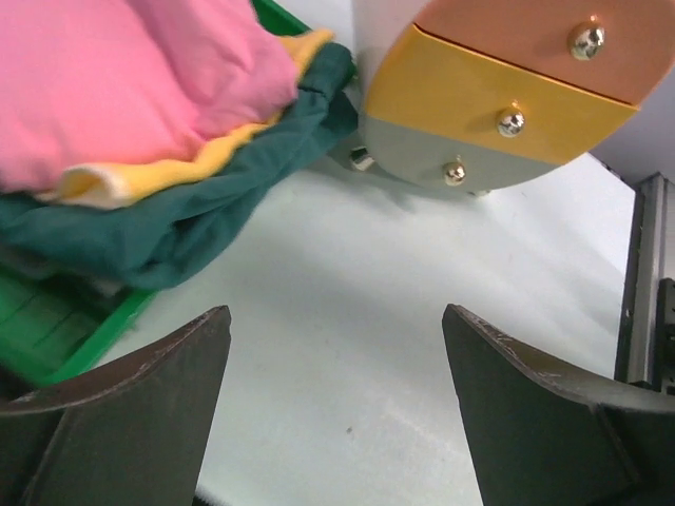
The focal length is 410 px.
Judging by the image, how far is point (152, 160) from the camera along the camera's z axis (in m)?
0.27

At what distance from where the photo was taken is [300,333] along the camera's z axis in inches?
13.28

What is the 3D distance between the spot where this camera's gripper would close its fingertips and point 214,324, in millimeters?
43

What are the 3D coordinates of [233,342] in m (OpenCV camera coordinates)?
(-0.083, 0.066, 0.316)

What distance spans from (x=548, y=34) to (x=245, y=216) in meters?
0.23

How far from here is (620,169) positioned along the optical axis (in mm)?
670

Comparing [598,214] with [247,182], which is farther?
[598,214]

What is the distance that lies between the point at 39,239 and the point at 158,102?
0.379 feet

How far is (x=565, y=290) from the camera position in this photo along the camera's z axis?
0.47 metres

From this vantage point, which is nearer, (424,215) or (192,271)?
(192,271)

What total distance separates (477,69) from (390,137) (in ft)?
0.30

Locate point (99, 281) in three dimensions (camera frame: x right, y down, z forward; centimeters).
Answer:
(-13.9, 1.5, 23.5)

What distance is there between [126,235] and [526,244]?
42.4cm

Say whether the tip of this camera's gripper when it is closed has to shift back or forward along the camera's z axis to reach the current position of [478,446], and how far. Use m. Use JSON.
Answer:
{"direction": "back", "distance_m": 0.038}

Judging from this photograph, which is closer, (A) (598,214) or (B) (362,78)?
(B) (362,78)

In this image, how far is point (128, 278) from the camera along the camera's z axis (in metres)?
0.21

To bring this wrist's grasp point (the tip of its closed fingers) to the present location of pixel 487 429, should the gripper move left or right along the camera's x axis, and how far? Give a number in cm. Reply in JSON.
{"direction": "right", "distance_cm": 3.9}

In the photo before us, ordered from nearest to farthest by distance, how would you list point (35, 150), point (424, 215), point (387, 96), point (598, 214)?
point (35, 150), point (387, 96), point (424, 215), point (598, 214)

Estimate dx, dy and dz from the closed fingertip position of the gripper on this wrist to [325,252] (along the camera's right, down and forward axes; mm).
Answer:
(-13, -21, 226)

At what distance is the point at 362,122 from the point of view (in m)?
0.34

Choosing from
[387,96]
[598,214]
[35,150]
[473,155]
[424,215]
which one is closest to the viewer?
[35,150]

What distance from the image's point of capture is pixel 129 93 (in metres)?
0.26

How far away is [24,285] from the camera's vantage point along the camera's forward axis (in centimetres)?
26.3

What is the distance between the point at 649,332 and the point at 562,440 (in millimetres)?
533

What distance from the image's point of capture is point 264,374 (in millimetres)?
315

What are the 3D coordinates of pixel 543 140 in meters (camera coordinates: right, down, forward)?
(0.173, -0.099, 0.350)

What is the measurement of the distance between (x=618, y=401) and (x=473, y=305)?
365 mm
